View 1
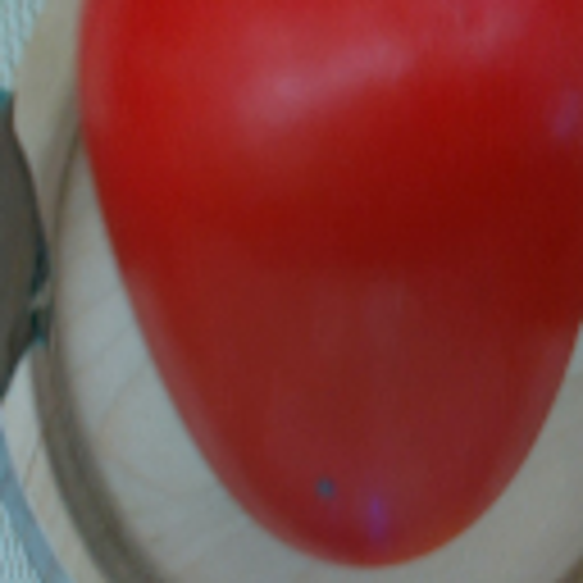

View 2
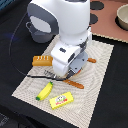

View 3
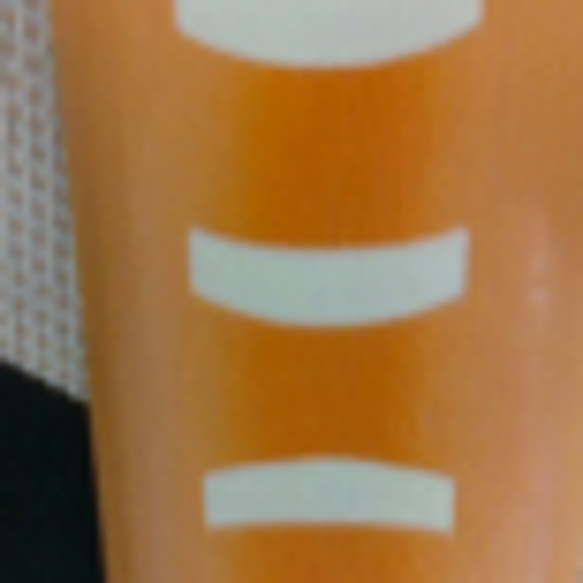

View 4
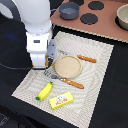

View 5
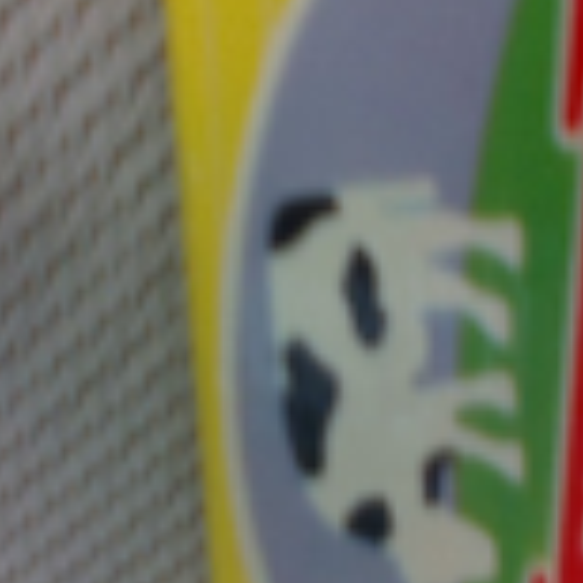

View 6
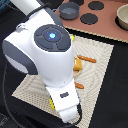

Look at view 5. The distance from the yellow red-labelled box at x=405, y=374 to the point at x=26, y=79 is 0.031 m.
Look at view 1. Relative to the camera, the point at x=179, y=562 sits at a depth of 0.106 m.
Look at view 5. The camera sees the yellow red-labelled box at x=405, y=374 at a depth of 0.060 m.
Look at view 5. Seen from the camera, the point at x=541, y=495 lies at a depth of 0.064 m.
